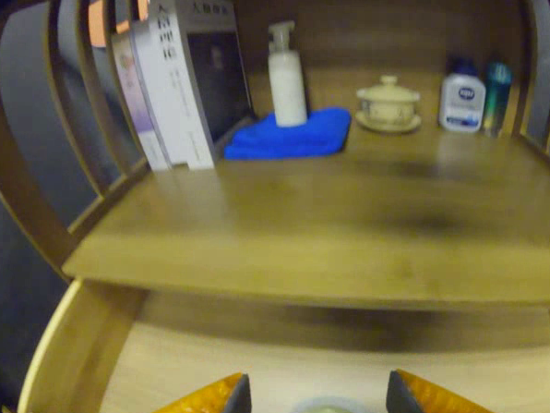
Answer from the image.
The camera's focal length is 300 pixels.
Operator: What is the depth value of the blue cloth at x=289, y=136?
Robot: 13.1 in
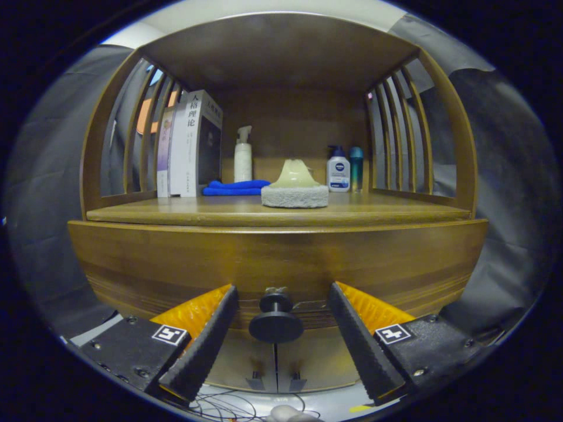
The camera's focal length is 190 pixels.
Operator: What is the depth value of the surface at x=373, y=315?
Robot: 3.6 in
